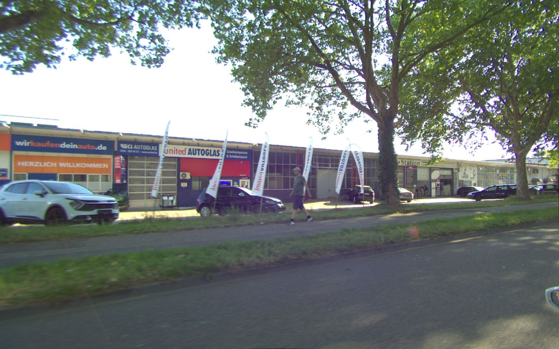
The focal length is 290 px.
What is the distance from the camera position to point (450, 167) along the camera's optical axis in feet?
142

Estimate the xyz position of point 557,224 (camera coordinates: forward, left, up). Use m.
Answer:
(10.13, -9.75, -1.65)

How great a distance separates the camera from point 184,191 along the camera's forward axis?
2317 cm

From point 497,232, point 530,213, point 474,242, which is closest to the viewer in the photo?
point 474,242

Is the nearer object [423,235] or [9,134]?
[423,235]

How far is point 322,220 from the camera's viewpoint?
30.0 feet

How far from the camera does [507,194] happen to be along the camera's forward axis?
22020 millimetres

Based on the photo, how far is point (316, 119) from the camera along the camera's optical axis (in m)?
17.6

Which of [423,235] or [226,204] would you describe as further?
[226,204]

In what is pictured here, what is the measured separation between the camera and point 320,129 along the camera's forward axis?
18212 millimetres

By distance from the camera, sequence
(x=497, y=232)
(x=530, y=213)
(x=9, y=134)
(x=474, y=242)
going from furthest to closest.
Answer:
(x=9, y=134) > (x=530, y=213) > (x=497, y=232) > (x=474, y=242)

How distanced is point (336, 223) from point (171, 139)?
711 inches

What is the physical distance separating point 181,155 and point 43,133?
8.67 m

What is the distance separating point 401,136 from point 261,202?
1604cm

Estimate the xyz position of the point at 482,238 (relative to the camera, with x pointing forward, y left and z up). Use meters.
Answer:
(7.62, -5.34, -1.60)

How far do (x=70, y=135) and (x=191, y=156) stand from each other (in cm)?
809

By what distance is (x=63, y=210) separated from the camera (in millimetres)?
8726

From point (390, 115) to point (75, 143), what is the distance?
1993 centimetres

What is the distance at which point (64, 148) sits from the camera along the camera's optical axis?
19.2m

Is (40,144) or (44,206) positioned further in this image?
(40,144)

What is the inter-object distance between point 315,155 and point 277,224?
2235 centimetres

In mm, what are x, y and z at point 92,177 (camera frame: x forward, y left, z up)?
(20016, 13210, -74)

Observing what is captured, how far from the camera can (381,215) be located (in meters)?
10.4
